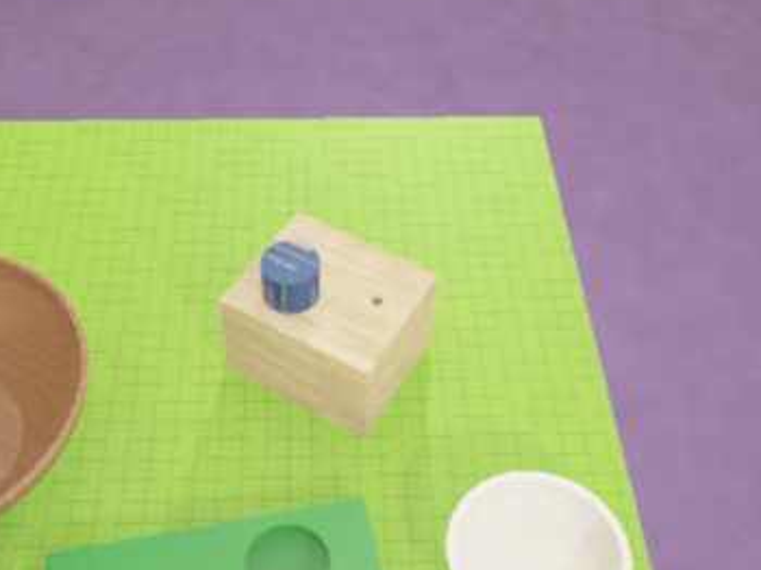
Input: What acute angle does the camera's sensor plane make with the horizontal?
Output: 42 deg
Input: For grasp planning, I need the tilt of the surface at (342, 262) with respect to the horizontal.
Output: 0 deg
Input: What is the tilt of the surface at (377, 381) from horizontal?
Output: 90 deg
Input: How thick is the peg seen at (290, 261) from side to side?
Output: 3 centimetres
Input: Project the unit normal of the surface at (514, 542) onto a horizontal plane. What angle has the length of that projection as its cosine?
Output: 90 deg
